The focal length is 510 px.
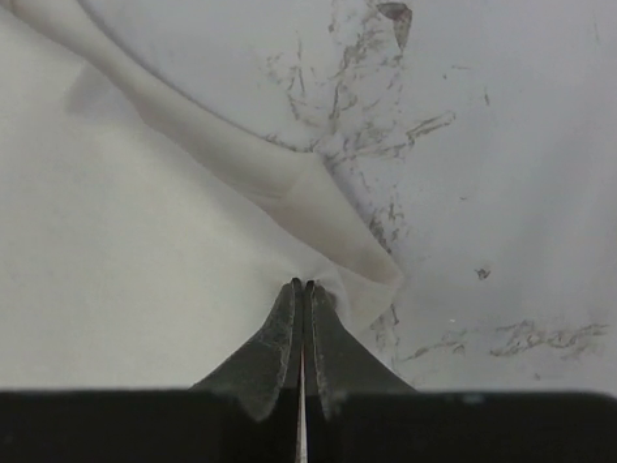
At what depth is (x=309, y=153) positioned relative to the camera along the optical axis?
0.642 ft

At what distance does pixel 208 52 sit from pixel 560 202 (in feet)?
0.48

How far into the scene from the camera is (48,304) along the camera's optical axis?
0.692 ft

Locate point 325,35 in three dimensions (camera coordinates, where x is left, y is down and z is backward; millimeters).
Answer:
(-7, -75, -195)

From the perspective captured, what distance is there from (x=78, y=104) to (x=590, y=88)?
0.623 feet

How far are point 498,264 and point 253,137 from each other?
104 millimetres

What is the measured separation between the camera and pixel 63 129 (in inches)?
7.89

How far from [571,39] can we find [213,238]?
147mm

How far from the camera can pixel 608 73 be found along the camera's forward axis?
0.18 m

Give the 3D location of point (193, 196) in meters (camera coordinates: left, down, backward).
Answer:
(0.042, -0.013, -0.186)

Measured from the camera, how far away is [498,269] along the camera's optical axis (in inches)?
7.22

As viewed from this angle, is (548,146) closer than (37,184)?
Yes

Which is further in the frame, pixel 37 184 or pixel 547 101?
pixel 37 184

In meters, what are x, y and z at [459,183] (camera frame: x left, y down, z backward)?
(-0.055, -0.018, -0.186)

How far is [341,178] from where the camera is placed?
0.19 m

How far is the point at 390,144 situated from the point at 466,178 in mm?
30

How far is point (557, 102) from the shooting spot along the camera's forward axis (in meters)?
0.18

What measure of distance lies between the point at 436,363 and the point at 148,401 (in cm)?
16.8

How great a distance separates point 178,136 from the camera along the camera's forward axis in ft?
0.67

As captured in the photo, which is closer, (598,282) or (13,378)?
(598,282)

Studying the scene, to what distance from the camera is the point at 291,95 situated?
0.20 metres
